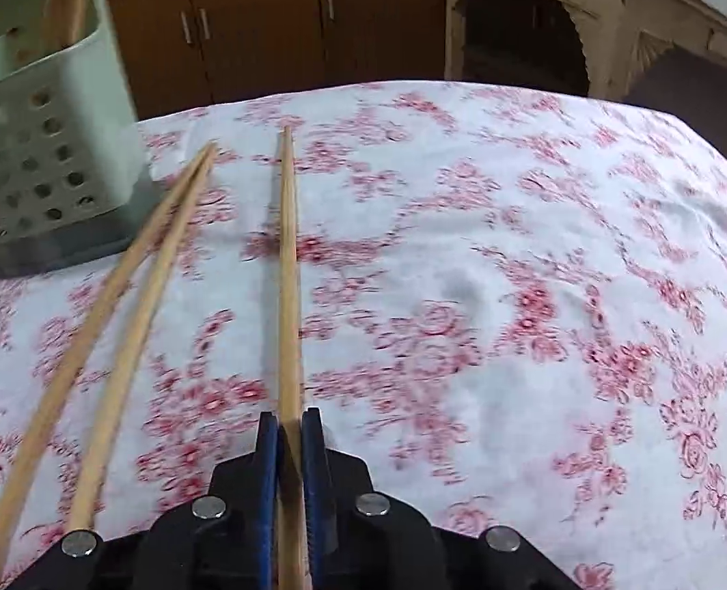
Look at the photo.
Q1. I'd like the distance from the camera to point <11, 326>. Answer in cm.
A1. About 15.0 centimeters from the camera.

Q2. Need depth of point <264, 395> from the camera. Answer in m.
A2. Approximately 0.137 meters.

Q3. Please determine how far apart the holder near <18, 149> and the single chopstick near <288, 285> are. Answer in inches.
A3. Approximately 5.4 inches.

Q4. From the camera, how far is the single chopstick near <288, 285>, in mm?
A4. About 168 millimeters.

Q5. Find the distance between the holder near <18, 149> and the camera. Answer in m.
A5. It's 0.128 meters away.

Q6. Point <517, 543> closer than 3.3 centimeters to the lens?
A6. No.

